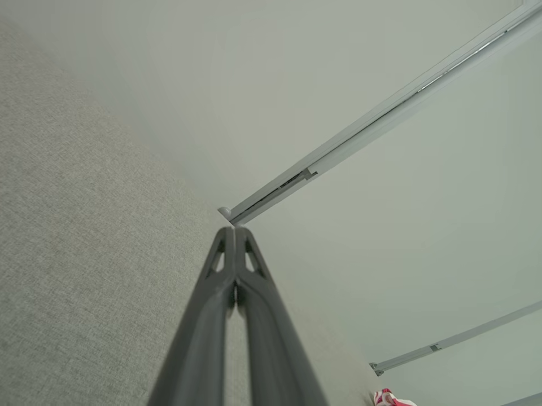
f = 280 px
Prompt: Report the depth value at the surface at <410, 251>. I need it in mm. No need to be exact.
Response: The range from the camera to the surface at <410, 251> is 935 mm.

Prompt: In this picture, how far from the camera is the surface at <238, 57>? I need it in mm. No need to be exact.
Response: The z-distance from the camera to the surface at <238, 57> is 633 mm.

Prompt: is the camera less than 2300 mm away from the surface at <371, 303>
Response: yes

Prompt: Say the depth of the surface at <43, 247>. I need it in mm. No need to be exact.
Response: The surface at <43, 247> appears at a camera distance of 163 mm.

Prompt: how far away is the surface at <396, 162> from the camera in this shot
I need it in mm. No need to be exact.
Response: The surface at <396, 162> has a depth from the camera of 783 mm.

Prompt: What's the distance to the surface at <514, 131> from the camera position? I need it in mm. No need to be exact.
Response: By my estimate, the surface at <514, 131> is 764 mm from the camera.

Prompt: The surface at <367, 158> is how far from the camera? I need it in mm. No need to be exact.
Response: The camera is separated from the surface at <367, 158> by 772 mm.

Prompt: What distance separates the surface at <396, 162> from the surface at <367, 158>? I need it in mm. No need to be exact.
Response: As the crow flies, the surface at <396, 162> to the surface at <367, 158> is 81 mm.

